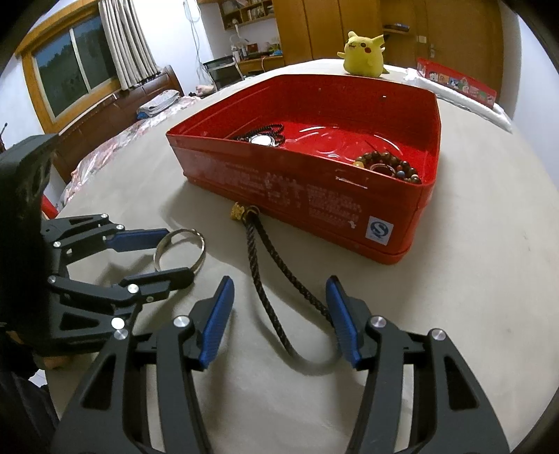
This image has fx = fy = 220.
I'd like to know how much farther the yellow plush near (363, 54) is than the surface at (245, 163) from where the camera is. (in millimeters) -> 274 millimetres
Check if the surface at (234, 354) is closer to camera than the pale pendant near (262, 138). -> Yes
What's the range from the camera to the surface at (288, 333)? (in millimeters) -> 114 millimetres
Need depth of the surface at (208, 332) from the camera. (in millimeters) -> 74 millimetres
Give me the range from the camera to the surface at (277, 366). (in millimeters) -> 102 millimetres
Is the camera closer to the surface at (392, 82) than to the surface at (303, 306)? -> No
